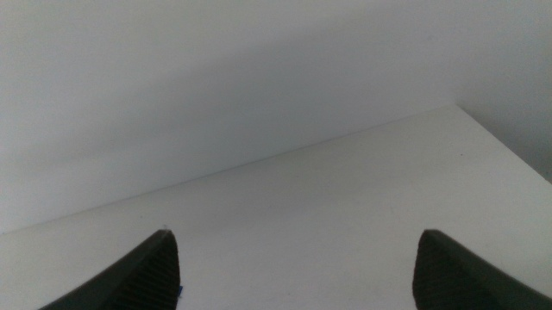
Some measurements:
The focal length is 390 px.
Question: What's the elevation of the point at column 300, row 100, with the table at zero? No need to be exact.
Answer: It's 84mm up.

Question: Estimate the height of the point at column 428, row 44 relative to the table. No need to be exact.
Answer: It's 108mm up.

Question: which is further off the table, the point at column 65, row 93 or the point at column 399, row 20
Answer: It's the point at column 65, row 93.

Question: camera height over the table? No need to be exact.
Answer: The camera is at 271mm.

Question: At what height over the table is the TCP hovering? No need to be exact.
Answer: The drop is 193mm.

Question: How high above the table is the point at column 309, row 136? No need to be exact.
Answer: It's 18mm up.

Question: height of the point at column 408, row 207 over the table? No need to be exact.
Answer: It's 0mm up.

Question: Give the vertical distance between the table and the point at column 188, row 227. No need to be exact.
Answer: It's 0mm up.

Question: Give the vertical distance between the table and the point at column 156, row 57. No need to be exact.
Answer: Its height is 218mm.

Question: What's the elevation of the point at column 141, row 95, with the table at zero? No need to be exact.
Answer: Its height is 171mm.

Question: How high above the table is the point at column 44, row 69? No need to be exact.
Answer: It's 254mm up.

